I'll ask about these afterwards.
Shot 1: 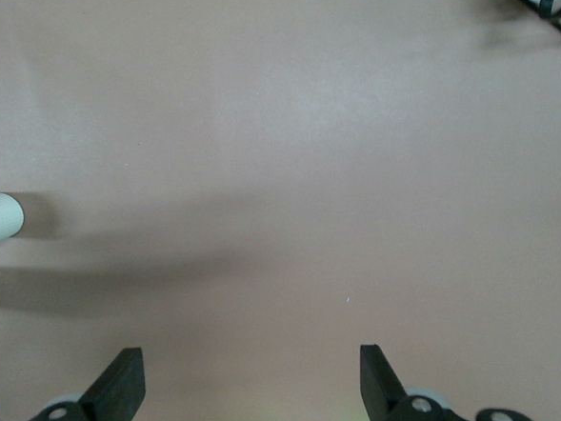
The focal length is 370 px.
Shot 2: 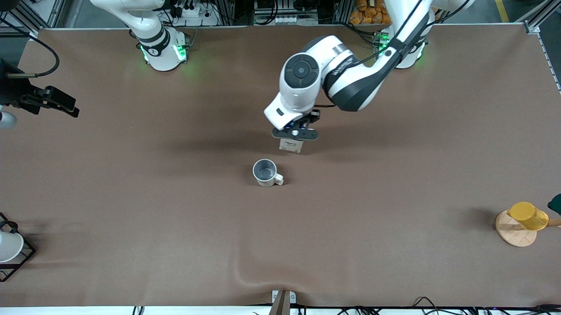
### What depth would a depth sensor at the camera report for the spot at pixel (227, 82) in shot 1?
58 centimeters or so.

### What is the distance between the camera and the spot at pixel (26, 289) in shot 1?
Somewhere near 64 centimeters.

